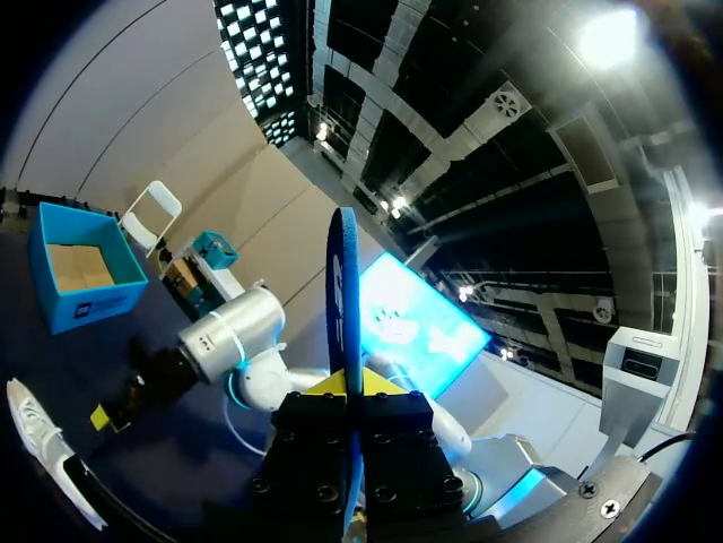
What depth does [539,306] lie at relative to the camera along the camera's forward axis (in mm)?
4780

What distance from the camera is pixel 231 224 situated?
2.177 meters

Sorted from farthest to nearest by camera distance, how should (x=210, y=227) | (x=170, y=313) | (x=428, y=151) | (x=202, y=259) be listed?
(x=428, y=151)
(x=210, y=227)
(x=202, y=259)
(x=170, y=313)

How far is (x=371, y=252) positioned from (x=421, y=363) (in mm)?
1124

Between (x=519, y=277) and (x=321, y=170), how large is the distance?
6.915m

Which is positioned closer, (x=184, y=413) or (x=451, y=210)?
(x=184, y=413)

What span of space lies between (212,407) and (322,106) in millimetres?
7464

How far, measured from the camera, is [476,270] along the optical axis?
6.158 metres

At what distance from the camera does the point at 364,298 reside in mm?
1779

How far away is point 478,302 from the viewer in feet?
22.568

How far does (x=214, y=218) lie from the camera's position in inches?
85.70

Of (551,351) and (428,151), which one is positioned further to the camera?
(551,351)

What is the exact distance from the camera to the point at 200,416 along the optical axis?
499 mm

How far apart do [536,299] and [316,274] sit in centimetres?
554.6

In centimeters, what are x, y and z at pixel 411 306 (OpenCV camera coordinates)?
(36.2, 19.8, 161.0)

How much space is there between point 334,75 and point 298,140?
3.491 m

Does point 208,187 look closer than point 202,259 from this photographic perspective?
No

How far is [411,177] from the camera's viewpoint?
5.510 meters

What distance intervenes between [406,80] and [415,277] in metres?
4.190

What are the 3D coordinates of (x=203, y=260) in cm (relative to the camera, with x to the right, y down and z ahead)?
(-119.0, -12.6, 155.7)

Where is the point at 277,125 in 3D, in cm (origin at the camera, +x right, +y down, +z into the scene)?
(-253.9, -472.7, 603.5)

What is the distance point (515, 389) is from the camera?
1931mm

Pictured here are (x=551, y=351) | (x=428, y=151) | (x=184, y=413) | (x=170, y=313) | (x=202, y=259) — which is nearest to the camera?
(x=184, y=413)
